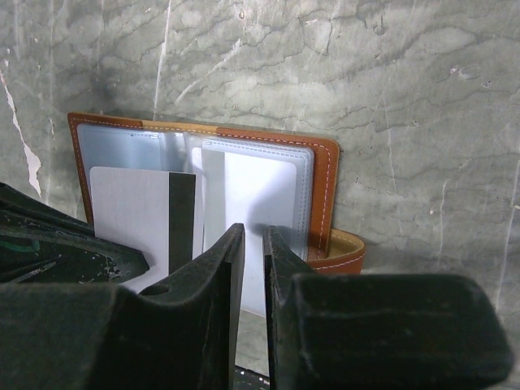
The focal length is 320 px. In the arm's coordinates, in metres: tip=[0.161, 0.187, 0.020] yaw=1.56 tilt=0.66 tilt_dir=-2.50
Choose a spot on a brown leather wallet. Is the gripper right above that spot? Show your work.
Brown leather wallet: at (344, 244)
Spot straight below the gripper: (263, 225)
Gap right in the picture ≈ 0.038 m
Gap up in the picture ≈ -0.005 m
Picture right, in the arm's axes = (cos(yaw), sin(yaw)) = (cos(1.56), sin(1.56)) = (0.011, 1.000)
Picture up, in the arm's axes = (-sin(yaw), cos(yaw)) = (-1.000, 0.011)
Move = gap right × picture right + gap up × picture up = 0.038 × (0.011, 1.000) + (-0.005) × (-1.000, 0.011) = (0.005, 0.038) m
New position = tip + move = (0.161, 0.187) + (0.005, 0.038) = (0.166, 0.225) m
Distance to move = √(0.005² + 0.038²) = 0.038 m
Lined up (within 0.02 m)? 0.038 ≥ 0.02, so no
